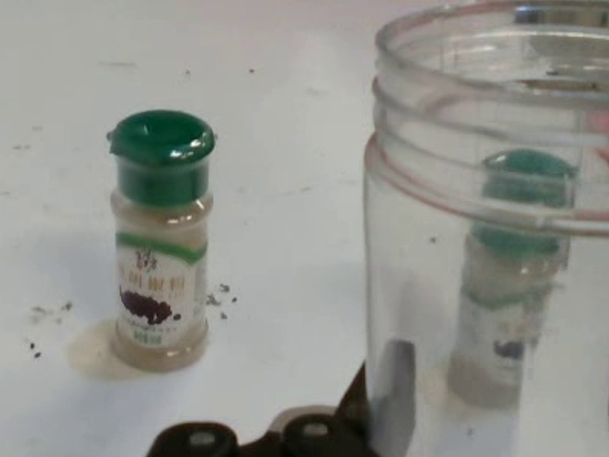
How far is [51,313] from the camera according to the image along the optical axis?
0.409m

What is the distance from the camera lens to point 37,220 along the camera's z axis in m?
0.468

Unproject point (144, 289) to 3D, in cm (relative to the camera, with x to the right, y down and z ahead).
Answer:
(-6.1, 2.3, 35.9)

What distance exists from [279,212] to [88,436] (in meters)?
0.174

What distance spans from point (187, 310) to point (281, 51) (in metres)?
0.332

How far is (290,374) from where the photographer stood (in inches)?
15.09

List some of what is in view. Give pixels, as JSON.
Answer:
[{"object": "jar", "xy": [569, 269]}]

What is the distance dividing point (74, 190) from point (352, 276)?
0.157m

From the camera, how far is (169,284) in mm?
358

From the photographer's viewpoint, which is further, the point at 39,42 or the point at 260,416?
the point at 39,42

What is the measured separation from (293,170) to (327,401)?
183mm

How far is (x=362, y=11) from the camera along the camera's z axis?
73.4cm

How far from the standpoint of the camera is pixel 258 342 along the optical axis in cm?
40.0

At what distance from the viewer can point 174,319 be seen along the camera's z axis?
36.9 centimetres

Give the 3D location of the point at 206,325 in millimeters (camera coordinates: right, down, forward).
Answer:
(-41, 41, 393)

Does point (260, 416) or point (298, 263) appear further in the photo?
point (298, 263)

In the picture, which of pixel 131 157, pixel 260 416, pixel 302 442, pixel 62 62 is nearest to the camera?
pixel 302 442

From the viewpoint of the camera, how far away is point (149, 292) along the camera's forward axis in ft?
1.180
